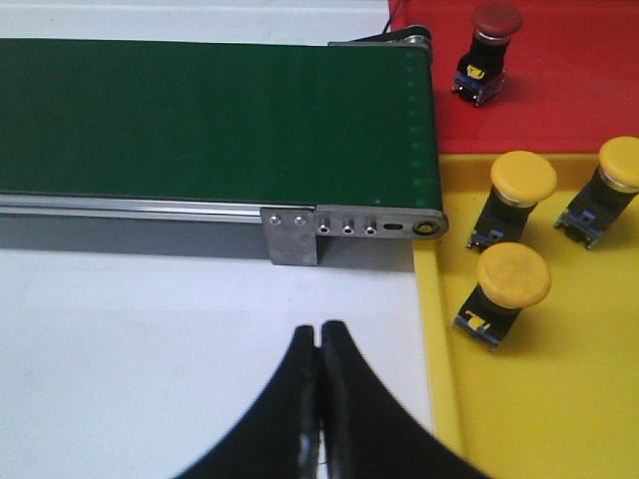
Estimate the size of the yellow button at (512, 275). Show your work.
Physical span: about 3.7 cm
Edge pixels: (478, 275), (550, 275)
Span in pixels = 550 - 478 = 72 px
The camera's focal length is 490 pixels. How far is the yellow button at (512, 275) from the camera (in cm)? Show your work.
Distance = focal length * physical span / span in pixels = 490 * 3.7 / 72 = 25.2 cm
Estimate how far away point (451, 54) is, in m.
0.468
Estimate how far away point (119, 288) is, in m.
0.351
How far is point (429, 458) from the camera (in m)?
0.064
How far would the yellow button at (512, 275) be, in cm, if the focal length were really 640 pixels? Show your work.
Distance = focal length * physical span / span in pixels = 640 * 3.7 / 72 = 32.9 cm
